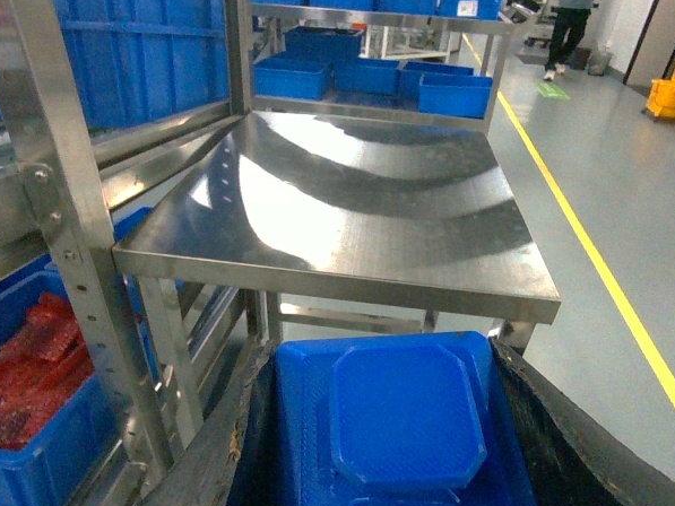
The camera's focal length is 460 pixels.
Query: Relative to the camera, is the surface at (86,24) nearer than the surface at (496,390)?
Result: No
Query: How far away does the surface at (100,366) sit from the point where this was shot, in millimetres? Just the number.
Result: 633
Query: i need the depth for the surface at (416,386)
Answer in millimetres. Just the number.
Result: 79
